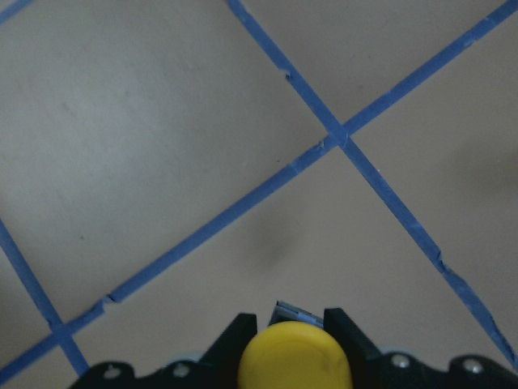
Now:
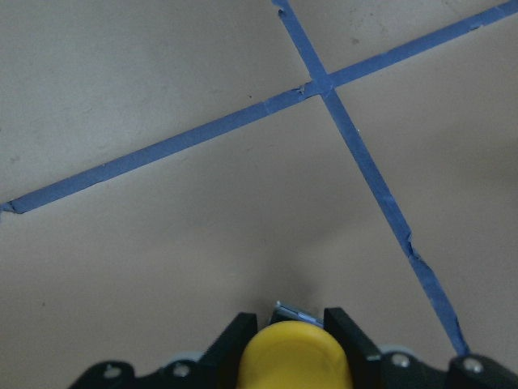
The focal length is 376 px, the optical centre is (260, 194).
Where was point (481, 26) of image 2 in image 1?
[474, 42]
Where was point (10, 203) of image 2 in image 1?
[108, 296]
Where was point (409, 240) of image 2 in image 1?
[440, 258]
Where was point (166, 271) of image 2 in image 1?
hidden
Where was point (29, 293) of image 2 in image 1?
[144, 363]
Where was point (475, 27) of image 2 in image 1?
[469, 45]
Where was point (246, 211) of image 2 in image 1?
[297, 263]
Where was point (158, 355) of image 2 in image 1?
out of view
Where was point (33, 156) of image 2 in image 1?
[115, 253]
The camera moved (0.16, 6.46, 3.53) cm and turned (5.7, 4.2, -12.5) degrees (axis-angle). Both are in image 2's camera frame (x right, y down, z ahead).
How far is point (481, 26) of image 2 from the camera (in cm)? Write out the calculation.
Same point in image 1: (474, 42)
Lens distortion: small
With the camera's turn undone = (474, 42) rotated by (-5.7, -4.2, 12.5) degrees = (455, 132)
Parallax in y = 132 - 26 = 106 px
Pixels from centre = 132 - 194 = -62 px
Depth = (focal length * move down - pixels from centre * move ahead) / parallax = (376 * 6.46 - (-62) * 3.53) / 106 = (2428.96 - (-218.86)) / 106 = 2647.82 / 106 = 25.0 cm
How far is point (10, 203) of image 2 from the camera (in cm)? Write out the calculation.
Same point in image 1: (108, 296)
Lens distortion: small
With the camera's turn undone = (108, 296) rotated by (-5.7, -4.2, 12.5) degrees = (46, 300)
Parallax in y = 300 - 203 = 97 px
Pixels from centre = 300 - 194 = 106 px
Depth = (focal length * move down - pixels from centre * move ahead) / parallax = (376 * 6.46 - 106 * 3.53) / 97 = (2428.96 - 374.18) / 97 = 2054.78 / 97 = 21.2 cm
